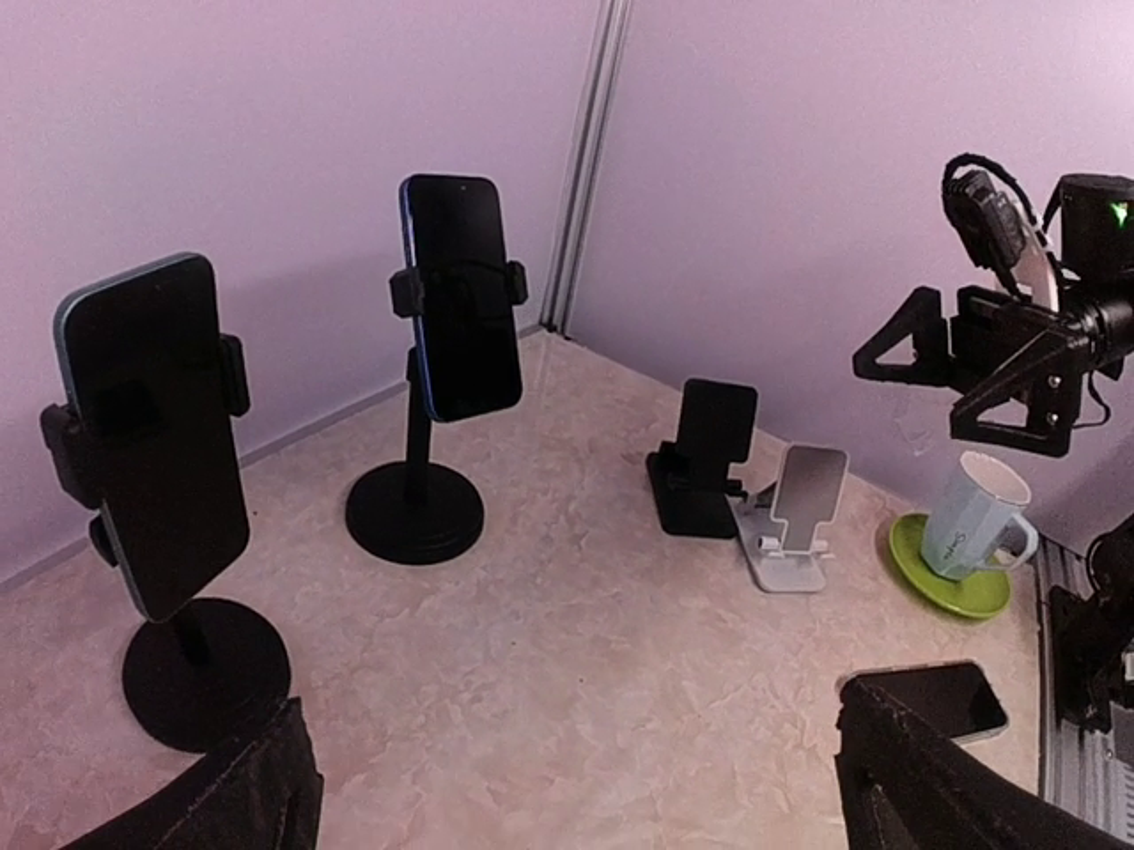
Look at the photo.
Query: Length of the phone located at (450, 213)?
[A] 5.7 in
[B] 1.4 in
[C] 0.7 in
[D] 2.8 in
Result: A
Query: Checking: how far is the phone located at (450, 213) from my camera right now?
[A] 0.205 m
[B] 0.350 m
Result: B
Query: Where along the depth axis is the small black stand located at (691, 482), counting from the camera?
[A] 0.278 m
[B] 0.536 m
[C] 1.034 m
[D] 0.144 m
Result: B
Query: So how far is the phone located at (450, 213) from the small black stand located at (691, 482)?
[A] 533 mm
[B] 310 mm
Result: B
